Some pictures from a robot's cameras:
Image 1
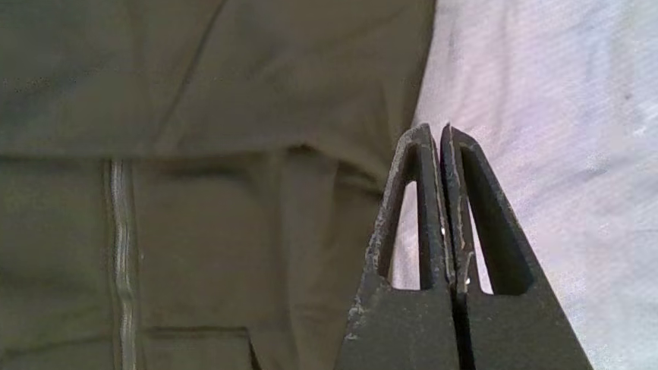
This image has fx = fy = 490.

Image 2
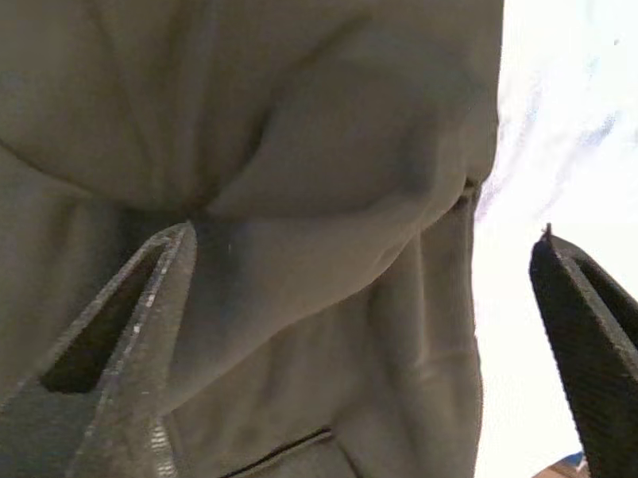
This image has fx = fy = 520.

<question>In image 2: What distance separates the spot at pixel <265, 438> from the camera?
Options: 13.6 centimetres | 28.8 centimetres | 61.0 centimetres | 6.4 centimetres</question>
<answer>28.8 centimetres</answer>
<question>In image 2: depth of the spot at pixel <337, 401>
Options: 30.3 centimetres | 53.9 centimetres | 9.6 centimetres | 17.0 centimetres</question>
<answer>30.3 centimetres</answer>
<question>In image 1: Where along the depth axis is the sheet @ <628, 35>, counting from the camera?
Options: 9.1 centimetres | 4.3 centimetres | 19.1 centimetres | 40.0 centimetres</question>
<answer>40.0 centimetres</answer>
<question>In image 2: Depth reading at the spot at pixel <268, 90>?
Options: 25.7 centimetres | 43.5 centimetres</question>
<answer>25.7 centimetres</answer>
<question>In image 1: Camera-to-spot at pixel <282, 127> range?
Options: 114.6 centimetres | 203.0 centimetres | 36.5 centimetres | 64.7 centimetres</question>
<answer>36.5 centimetres</answer>
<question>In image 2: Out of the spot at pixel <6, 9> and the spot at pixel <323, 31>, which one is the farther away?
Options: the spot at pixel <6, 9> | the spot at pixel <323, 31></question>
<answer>the spot at pixel <323, 31></answer>
